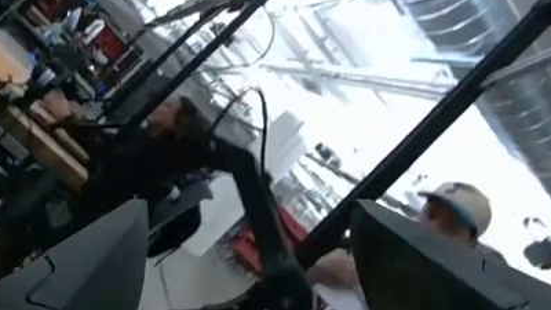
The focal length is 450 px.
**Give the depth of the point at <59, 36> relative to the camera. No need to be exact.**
It's about 2.7 metres away.

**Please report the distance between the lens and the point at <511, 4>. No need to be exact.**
2.4 metres.

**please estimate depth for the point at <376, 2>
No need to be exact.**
Roughly 3.6 metres.

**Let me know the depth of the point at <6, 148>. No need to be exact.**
2.7 metres from the camera.

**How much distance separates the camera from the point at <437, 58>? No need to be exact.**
I'd estimate 2.9 metres.

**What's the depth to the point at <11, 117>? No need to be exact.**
About 1.4 metres from the camera.

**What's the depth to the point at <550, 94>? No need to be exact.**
Somewhere near 2.7 metres.

